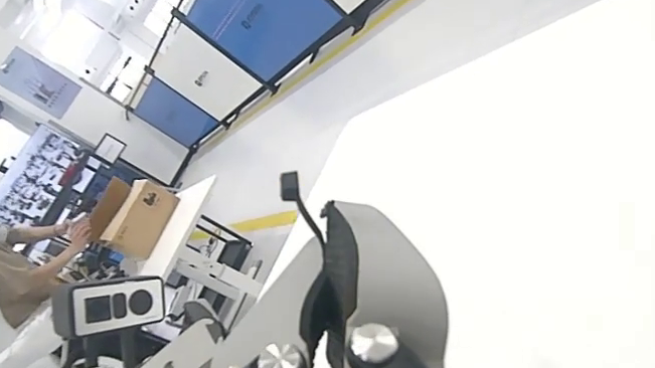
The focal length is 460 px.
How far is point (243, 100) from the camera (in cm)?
418.7
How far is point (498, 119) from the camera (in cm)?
45.7
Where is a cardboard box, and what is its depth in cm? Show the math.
Position in the image: (148, 209)
Opposite edges: (121, 251), (159, 186)
Apparent span = √((159 − 121)² + (251 − 186)²) = 75 px
Physical span ≈ 27.6 cm
Depth = focal length × physical span / apparent span = 460 × 27.6 / 75 = 169.3 cm
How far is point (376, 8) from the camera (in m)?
2.846
